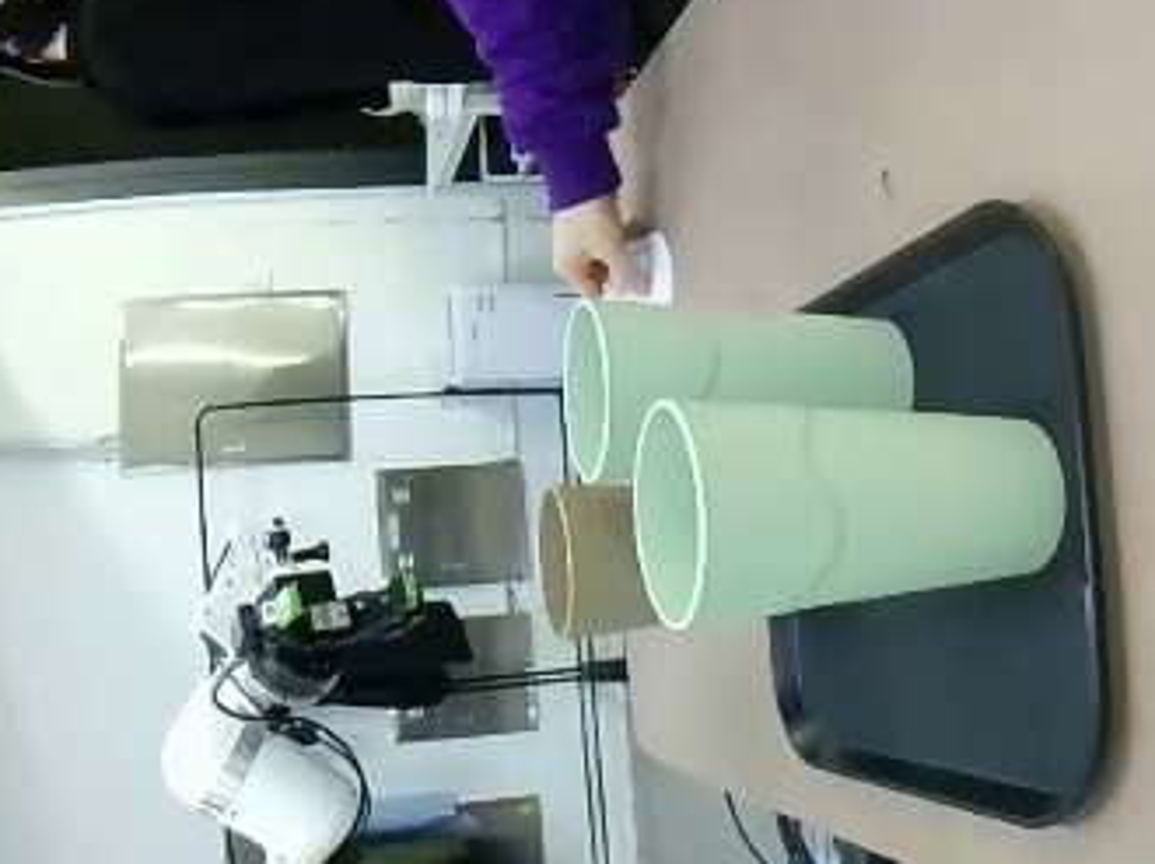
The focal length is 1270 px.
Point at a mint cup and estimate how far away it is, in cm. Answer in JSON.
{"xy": [775, 505], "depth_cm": 44.5}
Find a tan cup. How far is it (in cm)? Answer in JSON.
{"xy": [589, 540], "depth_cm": 66.8}
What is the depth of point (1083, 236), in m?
0.47
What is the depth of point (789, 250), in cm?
74.0
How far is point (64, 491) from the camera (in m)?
3.90
